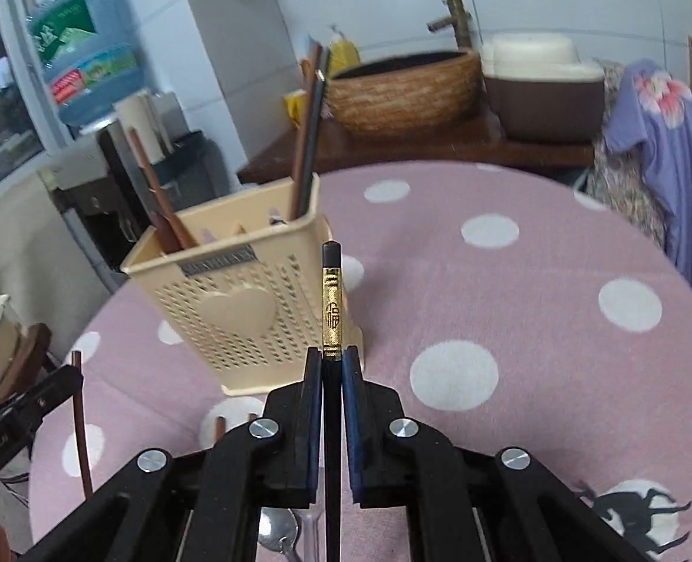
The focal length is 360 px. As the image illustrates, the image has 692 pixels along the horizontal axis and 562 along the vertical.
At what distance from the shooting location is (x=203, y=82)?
0.767 m

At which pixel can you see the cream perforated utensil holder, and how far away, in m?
(236, 310), 0.243 m

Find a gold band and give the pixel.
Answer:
(332, 310)

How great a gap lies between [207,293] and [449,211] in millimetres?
339

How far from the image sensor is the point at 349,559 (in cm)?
18.4

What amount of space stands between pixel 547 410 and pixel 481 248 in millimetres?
210

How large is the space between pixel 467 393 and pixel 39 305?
110.7 cm

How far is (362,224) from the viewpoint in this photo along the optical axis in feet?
1.619

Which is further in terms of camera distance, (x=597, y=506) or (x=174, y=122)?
(x=174, y=122)

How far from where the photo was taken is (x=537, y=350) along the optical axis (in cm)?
27.0

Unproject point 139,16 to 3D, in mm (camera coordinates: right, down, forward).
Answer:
(-551, -709, 661)

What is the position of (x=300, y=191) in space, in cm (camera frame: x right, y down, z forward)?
(-3.2, -6.3, 25.0)

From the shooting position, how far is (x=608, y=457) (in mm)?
180

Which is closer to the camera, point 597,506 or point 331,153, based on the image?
point 597,506

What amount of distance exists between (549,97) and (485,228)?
0.293m

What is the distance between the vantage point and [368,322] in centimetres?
34.8

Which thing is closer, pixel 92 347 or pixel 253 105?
pixel 92 347

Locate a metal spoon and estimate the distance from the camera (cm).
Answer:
(279, 528), 19.9 cm

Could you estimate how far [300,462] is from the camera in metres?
0.067

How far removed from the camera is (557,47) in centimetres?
41.9
